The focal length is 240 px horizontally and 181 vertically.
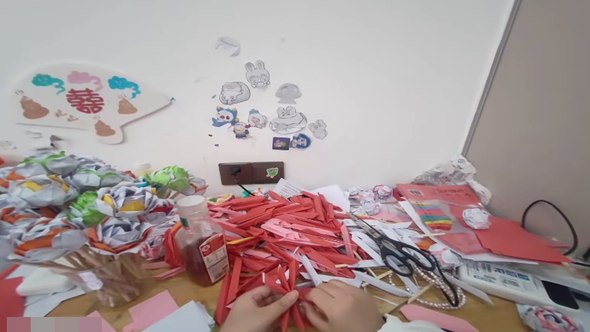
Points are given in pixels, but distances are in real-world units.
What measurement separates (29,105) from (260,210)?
56.1 centimetres

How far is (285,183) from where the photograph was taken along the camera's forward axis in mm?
651

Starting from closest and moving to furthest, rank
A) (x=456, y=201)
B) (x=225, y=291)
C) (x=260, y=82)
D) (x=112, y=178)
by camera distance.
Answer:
(x=112, y=178)
(x=225, y=291)
(x=260, y=82)
(x=456, y=201)

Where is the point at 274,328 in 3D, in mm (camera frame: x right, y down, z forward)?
(-26, 289, 326)

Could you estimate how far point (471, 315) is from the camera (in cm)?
33.7

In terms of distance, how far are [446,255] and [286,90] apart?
549 mm

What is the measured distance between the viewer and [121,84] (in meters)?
0.530

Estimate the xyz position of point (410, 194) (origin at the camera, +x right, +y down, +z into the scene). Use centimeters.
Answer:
(30.2, 9.7, 60.8)

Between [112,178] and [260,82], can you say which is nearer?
[112,178]

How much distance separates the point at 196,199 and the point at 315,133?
1.186ft

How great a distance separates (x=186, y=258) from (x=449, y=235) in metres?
0.504

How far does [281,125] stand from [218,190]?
299 millimetres

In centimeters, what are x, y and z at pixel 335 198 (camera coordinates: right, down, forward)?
(10.2, 10.8, 59.8)

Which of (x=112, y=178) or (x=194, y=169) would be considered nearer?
(x=112, y=178)

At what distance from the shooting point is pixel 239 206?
23.26 inches

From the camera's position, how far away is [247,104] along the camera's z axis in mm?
571

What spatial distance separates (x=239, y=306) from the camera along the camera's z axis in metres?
0.304

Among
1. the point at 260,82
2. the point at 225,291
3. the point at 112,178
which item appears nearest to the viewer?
the point at 112,178

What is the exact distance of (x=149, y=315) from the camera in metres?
0.365

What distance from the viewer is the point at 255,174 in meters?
0.652

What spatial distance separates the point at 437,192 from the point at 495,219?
146mm

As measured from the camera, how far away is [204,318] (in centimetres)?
33.7
